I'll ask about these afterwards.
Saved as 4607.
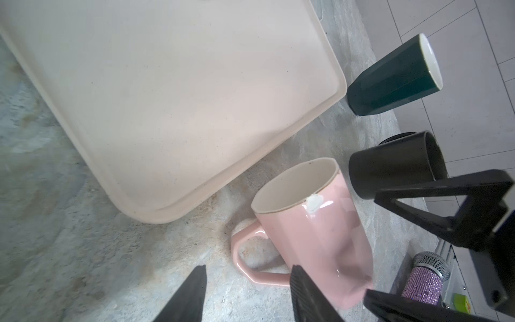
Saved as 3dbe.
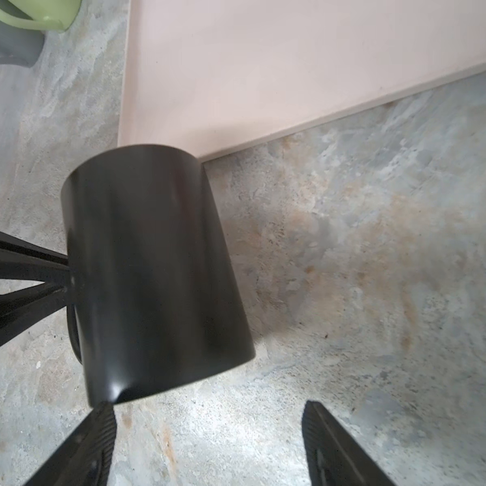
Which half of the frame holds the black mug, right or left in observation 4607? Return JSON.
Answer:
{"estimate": "right"}
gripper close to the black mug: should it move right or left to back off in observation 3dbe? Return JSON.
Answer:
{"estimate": "right"}
